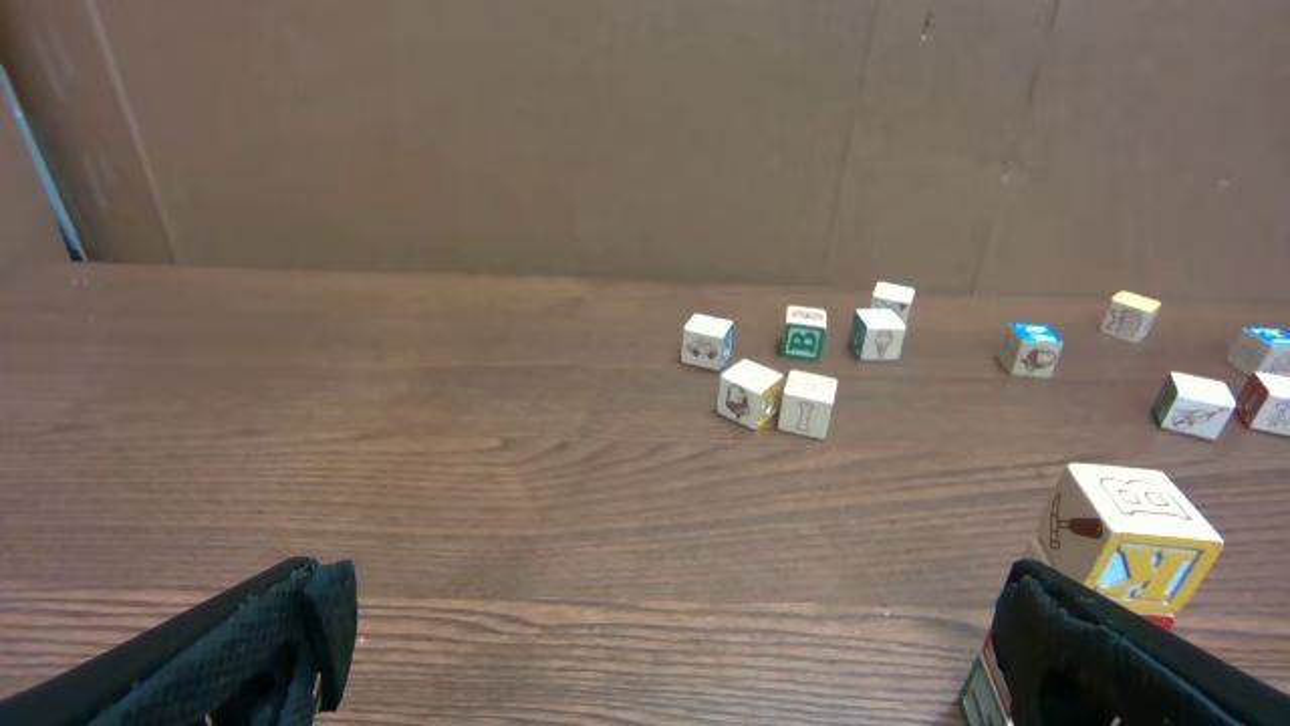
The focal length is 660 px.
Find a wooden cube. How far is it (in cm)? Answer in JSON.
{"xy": [750, 390], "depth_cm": 40.3}
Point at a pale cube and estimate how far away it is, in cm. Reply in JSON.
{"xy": [809, 390], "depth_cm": 40.4}
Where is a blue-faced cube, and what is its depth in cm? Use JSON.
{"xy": [1033, 343], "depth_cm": 47.1}
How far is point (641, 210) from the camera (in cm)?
59.0
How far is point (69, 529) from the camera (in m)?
0.323
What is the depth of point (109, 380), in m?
0.440
